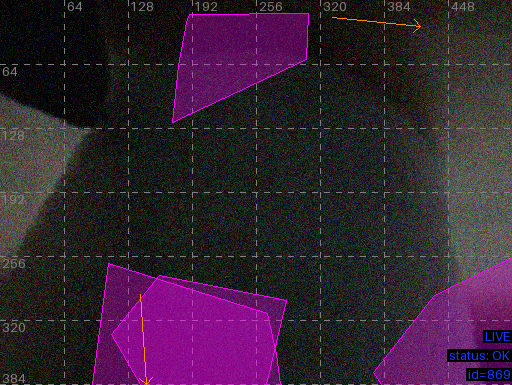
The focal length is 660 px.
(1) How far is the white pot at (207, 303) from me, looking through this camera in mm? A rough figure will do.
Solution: 72mm
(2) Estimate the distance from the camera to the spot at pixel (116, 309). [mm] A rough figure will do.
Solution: 74mm
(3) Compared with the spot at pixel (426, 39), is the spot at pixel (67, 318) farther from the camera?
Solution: nope
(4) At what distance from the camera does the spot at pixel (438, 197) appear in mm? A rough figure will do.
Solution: 105mm
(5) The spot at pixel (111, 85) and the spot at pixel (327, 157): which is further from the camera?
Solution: the spot at pixel (111, 85)
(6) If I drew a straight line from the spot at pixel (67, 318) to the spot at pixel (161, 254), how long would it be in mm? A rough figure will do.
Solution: 12mm
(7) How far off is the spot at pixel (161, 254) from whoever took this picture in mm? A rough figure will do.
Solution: 79mm
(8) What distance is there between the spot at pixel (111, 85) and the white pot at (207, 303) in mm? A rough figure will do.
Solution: 58mm
